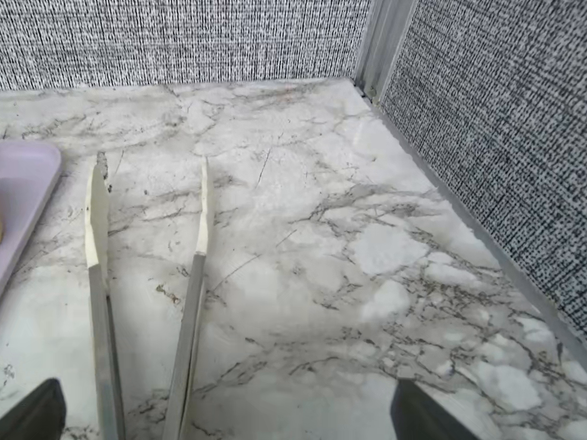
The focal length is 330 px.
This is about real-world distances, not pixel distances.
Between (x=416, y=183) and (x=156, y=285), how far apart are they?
0.773ft

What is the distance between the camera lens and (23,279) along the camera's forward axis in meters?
0.185

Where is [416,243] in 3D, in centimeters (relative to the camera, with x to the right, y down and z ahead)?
(8.7, 1.6, 26.7)

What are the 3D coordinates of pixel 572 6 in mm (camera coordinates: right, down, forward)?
(198, -146, 279)

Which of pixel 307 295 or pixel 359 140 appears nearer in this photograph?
pixel 307 295

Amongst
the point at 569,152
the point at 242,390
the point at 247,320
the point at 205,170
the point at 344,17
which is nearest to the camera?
the point at 242,390

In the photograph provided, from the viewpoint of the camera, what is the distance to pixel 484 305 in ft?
0.786

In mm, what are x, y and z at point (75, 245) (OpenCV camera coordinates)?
(-153, 17, 208)

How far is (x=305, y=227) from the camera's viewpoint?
25.8 cm

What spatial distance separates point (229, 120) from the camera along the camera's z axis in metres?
0.342

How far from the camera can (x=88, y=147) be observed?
27.9 centimetres

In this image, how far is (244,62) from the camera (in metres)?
0.423

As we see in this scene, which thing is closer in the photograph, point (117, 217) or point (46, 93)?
point (117, 217)

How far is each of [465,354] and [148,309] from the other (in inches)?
7.37

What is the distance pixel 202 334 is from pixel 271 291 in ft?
0.170

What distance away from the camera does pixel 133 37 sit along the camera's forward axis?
365 mm

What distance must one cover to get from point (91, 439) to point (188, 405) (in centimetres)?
4.7

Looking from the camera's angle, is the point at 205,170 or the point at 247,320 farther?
the point at 205,170

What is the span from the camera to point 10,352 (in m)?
0.157

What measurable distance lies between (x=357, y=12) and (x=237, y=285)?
0.377 meters

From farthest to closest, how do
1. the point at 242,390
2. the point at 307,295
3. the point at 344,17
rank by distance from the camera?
the point at 344,17
the point at 307,295
the point at 242,390

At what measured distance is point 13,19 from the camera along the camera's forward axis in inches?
12.37

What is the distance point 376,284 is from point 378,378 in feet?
0.193
